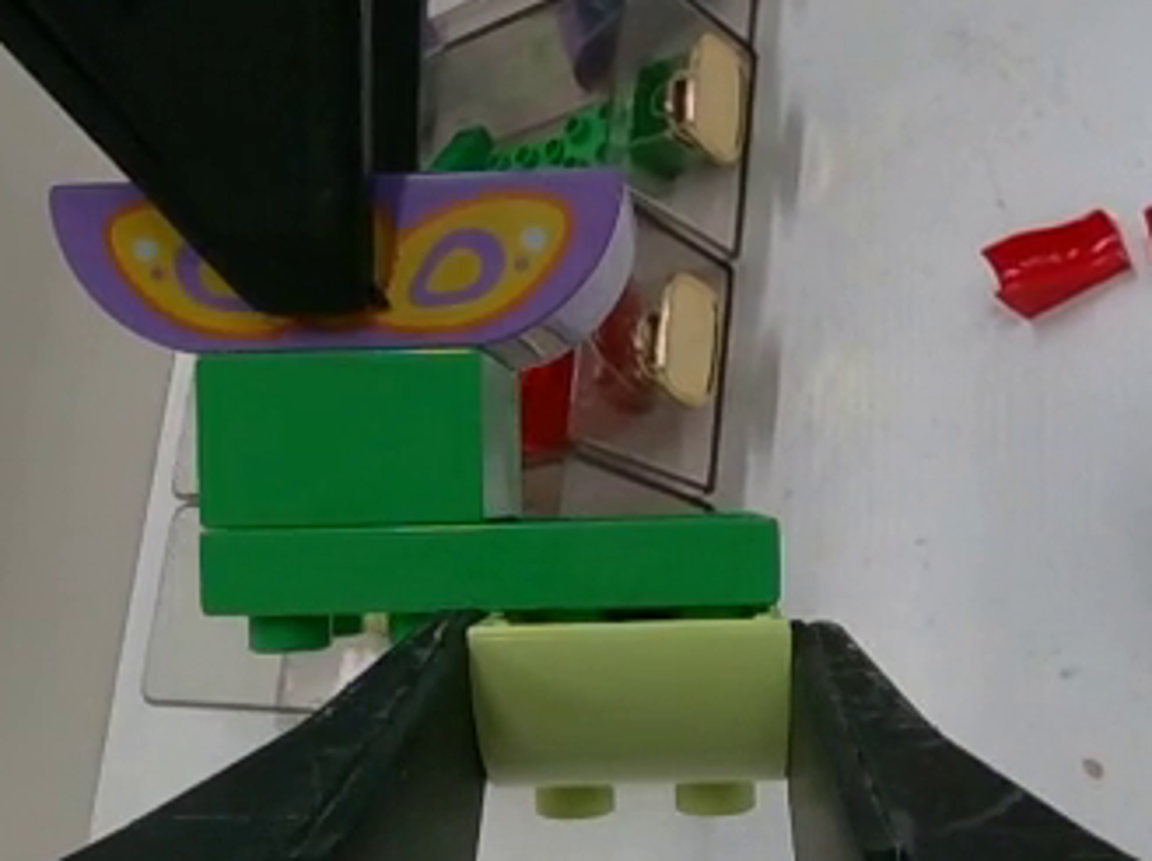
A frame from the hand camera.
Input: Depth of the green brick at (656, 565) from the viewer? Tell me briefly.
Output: Looking through the camera, the green brick at (656, 565) is about 14.0 cm away.
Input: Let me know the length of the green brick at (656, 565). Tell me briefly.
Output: The overall length of the green brick at (656, 565) works out to 6.3 cm.
